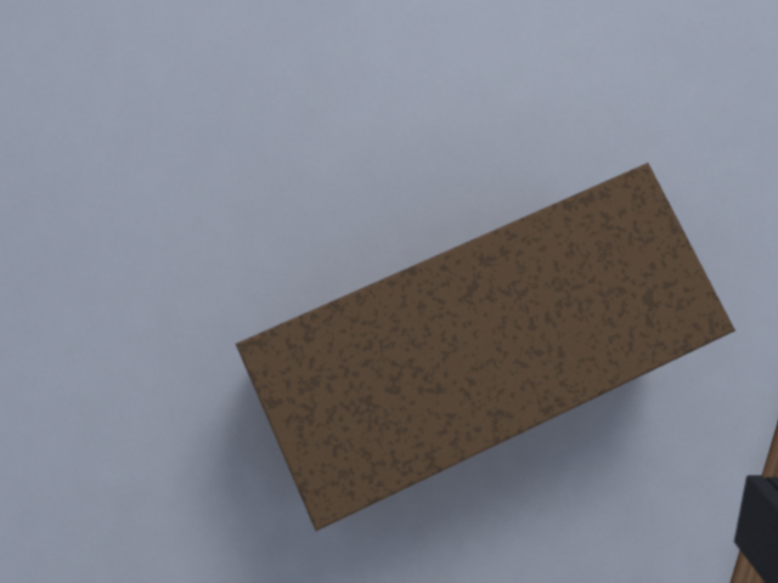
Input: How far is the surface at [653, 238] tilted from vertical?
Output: 90°
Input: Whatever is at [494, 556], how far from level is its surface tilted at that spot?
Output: 0°
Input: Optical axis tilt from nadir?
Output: 10°
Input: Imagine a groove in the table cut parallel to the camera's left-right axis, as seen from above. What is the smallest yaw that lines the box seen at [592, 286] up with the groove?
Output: 25°
